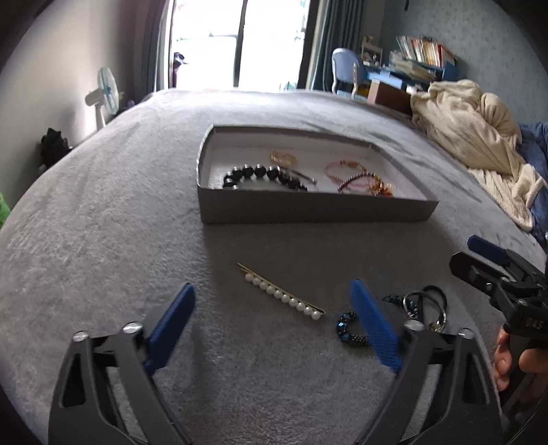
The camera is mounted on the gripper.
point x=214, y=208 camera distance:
16.4 cm
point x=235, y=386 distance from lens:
8.3 cm
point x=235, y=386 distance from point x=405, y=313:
13.0 cm
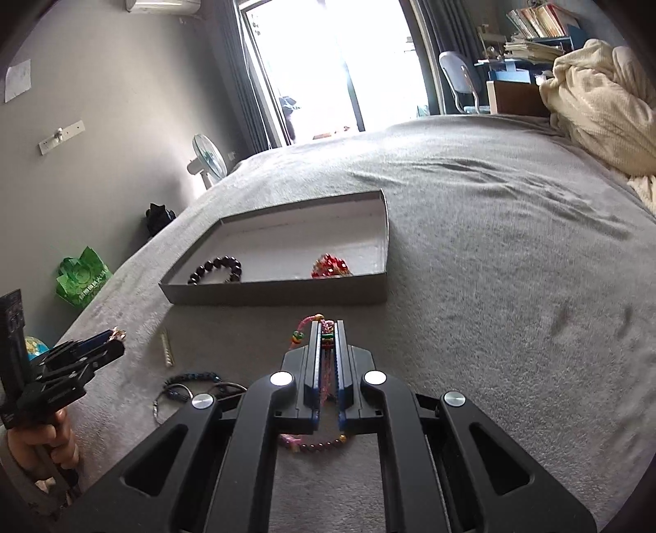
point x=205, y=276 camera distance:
34.0 cm
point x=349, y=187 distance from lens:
48.4 cm
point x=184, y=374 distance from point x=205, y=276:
17.2 cm
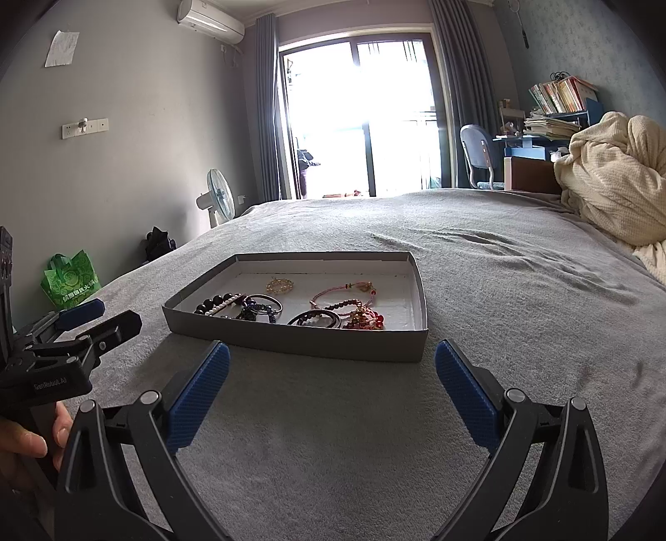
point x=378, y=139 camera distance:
246.0 cm
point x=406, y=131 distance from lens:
229.7 cm
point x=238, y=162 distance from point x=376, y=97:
160.1 cm
